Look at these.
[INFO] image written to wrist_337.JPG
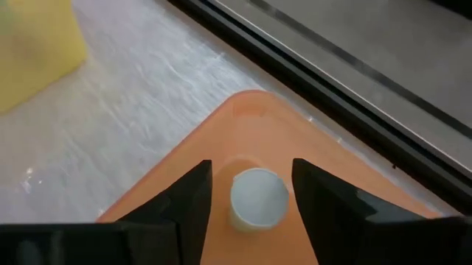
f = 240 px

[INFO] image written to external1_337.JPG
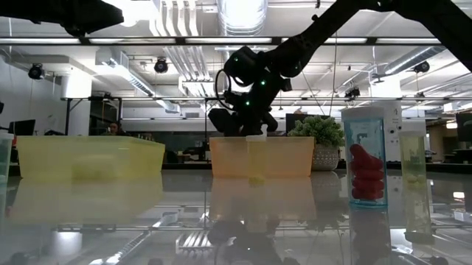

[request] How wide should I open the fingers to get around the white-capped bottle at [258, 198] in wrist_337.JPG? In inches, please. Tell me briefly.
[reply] 1.1 inches wide.
